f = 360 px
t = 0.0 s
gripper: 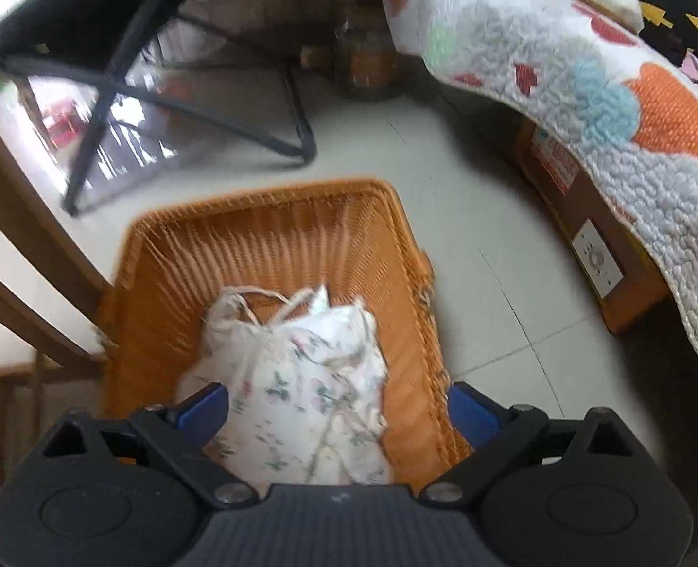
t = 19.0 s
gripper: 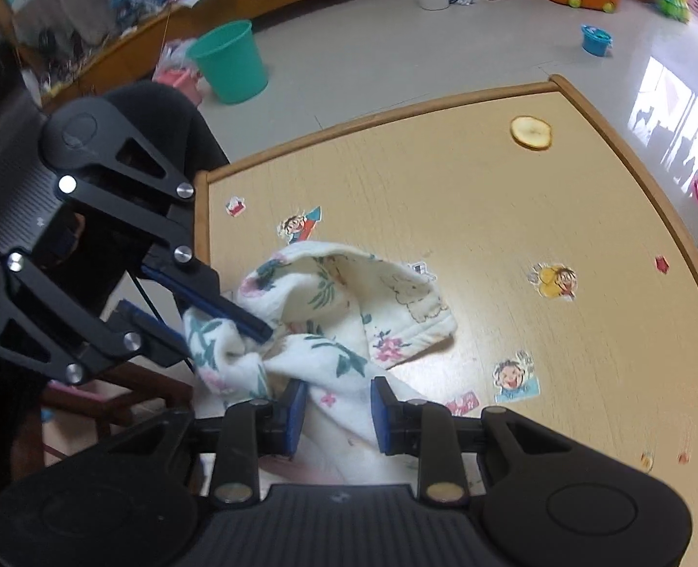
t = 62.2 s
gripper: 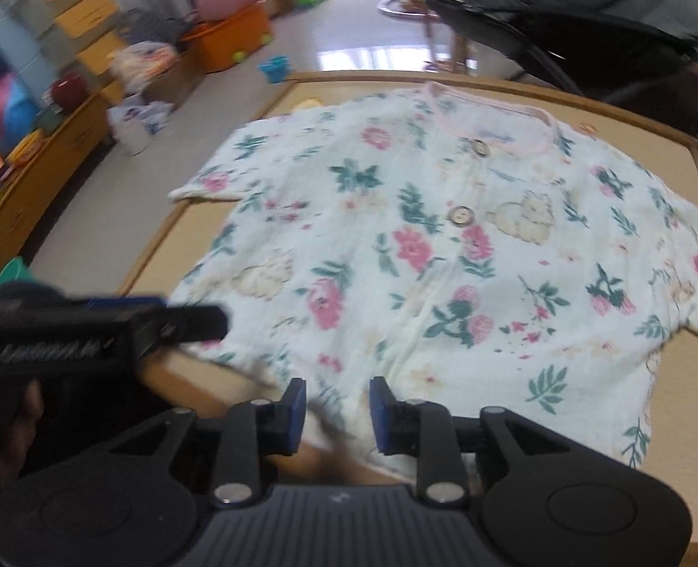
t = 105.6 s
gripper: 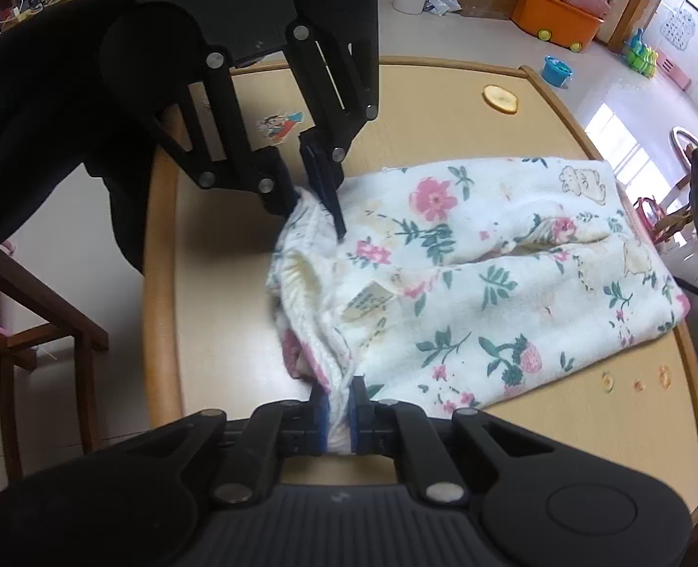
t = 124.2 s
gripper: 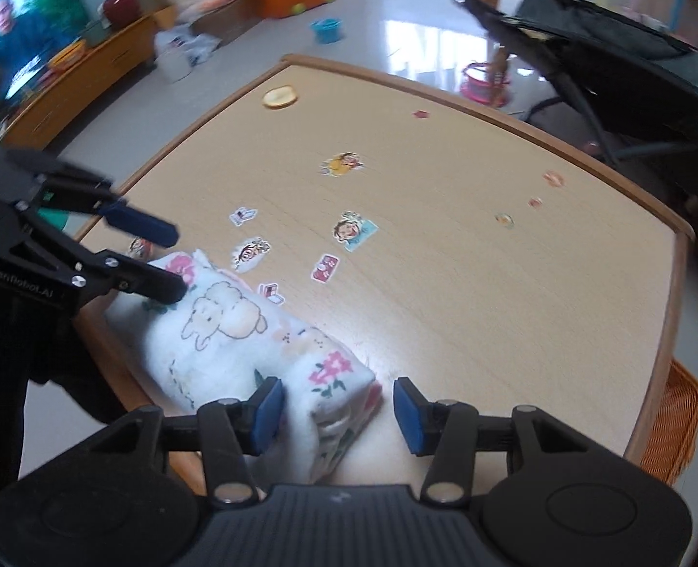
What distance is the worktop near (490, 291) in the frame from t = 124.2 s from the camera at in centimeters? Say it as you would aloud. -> Twenty-two centimetres.
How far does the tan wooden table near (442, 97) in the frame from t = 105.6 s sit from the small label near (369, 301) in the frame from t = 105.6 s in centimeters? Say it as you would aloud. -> Twenty-three centimetres.
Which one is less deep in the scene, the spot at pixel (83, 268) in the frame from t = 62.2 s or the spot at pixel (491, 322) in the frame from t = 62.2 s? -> The spot at pixel (491, 322) in the frame from t = 62.2 s.
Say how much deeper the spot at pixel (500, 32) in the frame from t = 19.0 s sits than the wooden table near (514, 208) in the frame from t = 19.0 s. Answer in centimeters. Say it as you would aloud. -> Eighty-eight centimetres.
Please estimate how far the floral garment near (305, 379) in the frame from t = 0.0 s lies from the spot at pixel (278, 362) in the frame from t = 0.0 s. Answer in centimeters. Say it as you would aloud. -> Four centimetres.
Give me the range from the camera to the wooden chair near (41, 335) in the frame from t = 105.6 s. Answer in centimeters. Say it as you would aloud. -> Forty-six centimetres.
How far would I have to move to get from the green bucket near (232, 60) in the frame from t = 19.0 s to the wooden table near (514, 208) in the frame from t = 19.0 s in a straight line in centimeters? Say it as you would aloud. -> One hundred six centimetres.
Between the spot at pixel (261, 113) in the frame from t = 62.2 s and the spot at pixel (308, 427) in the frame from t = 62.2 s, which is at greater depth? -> The spot at pixel (261, 113) in the frame from t = 62.2 s.
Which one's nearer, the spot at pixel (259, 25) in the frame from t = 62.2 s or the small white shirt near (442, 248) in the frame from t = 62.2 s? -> The small white shirt near (442, 248) in the frame from t = 62.2 s.
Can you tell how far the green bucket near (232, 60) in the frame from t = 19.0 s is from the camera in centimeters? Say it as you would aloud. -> Ninety-three centimetres.
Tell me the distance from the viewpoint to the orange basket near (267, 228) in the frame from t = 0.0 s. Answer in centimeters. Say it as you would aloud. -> Forty-one centimetres.
